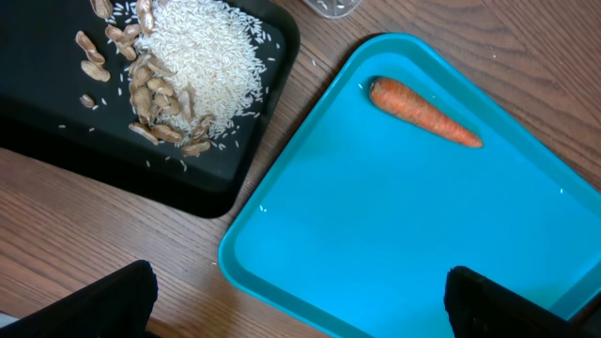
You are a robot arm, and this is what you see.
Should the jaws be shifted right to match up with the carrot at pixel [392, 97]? Yes.
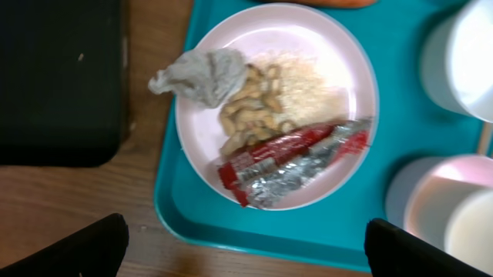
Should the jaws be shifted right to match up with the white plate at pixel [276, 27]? Yes.
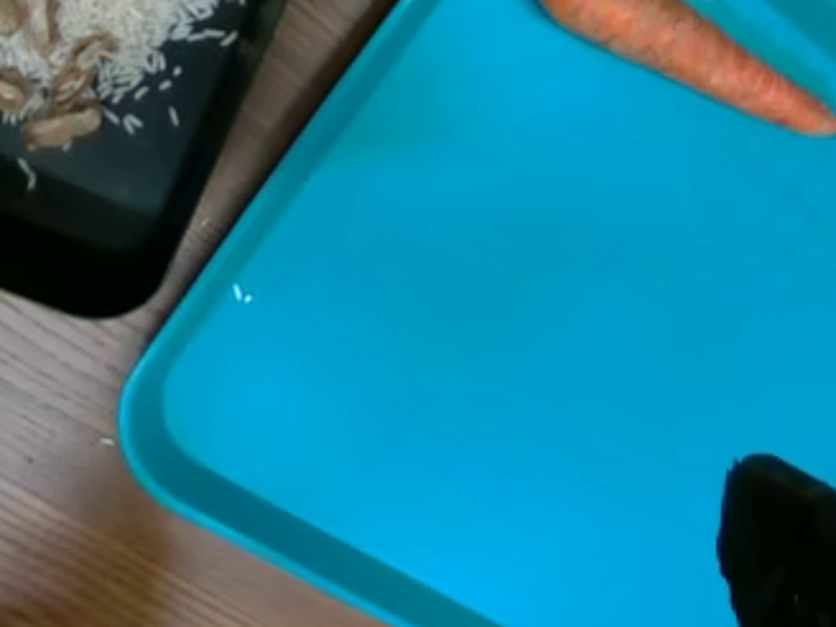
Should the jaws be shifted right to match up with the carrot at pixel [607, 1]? Yes.
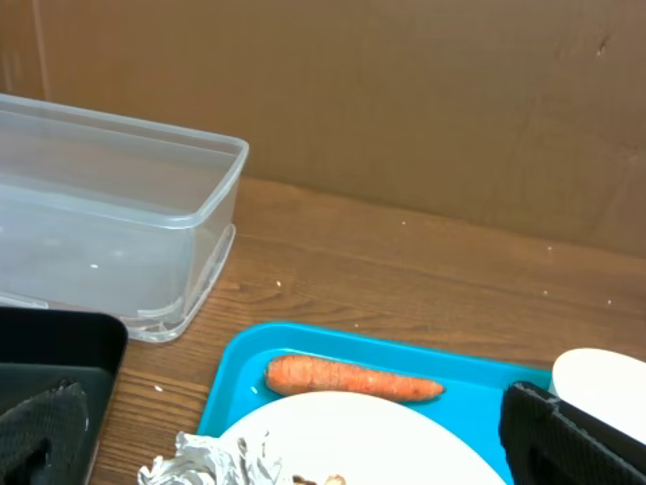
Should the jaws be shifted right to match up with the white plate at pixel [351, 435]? Yes.
